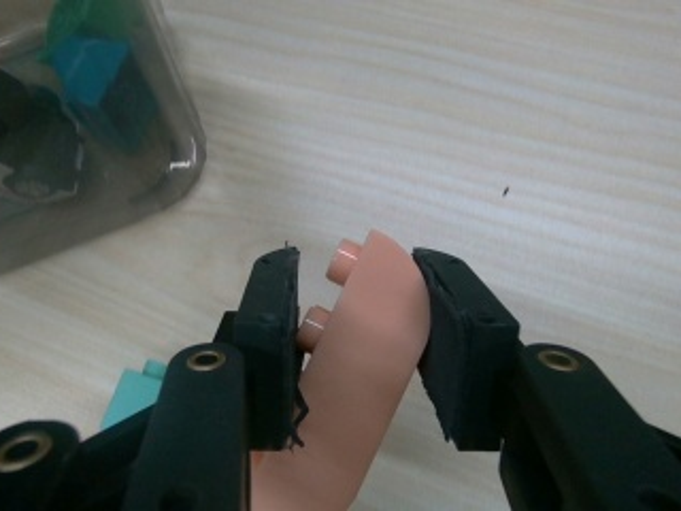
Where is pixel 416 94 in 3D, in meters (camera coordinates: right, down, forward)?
(0.033, -0.071, 0.205)

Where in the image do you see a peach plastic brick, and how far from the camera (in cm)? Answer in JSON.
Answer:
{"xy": [367, 352], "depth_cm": 8.8}

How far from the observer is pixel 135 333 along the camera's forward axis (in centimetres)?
17.4

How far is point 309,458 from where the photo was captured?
84 millimetres

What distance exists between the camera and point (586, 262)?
17.7 cm

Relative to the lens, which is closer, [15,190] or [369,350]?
[369,350]

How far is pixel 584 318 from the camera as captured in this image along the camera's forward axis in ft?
0.56

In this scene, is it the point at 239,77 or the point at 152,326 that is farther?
the point at 239,77

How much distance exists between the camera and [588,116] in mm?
198

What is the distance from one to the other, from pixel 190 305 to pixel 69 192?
0.07m

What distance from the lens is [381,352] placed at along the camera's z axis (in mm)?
88

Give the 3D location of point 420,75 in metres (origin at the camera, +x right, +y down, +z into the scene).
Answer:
(0.035, -0.080, 0.208)

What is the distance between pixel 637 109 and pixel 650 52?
1.25 inches

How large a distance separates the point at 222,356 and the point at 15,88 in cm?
15.4

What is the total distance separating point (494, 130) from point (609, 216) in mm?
56

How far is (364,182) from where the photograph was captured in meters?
0.19

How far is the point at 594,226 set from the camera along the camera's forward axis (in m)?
0.18

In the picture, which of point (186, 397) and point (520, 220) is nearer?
point (186, 397)
